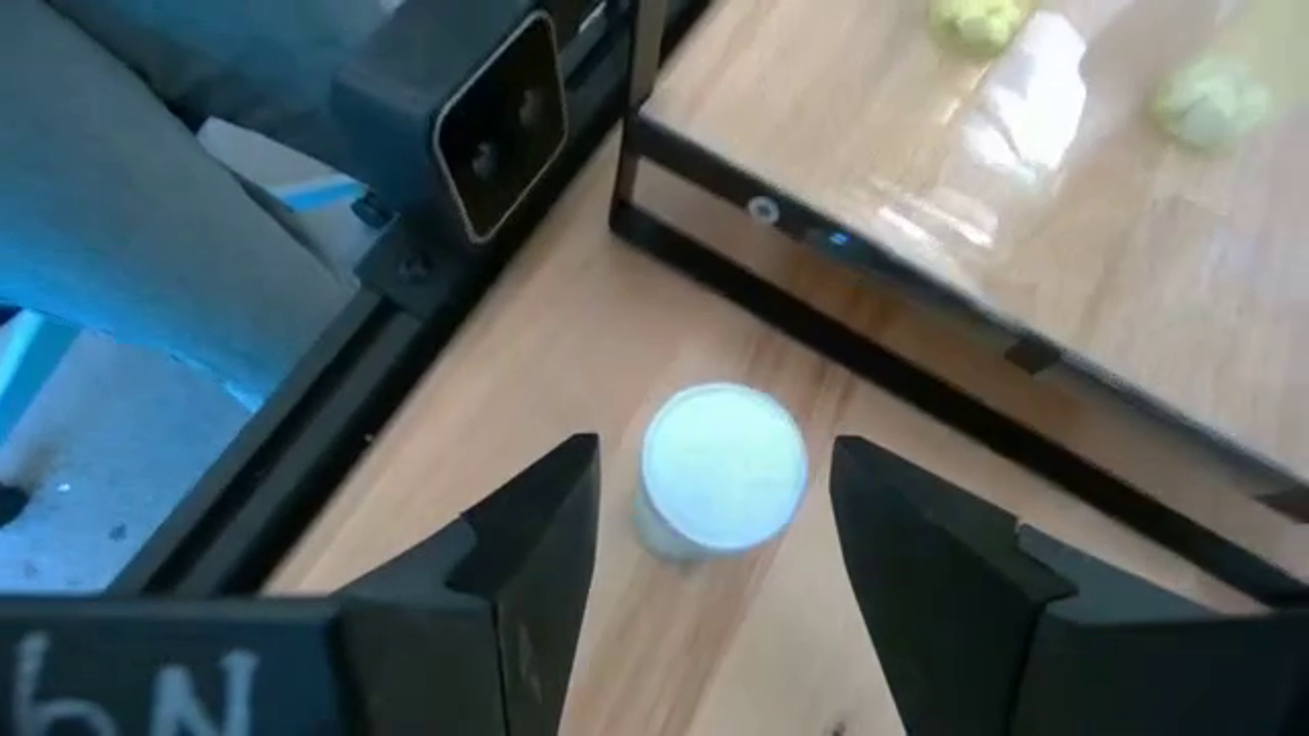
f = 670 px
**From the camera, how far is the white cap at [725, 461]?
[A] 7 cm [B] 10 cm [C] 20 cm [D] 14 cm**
[B]

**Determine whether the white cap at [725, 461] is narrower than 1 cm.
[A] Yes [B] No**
[B]

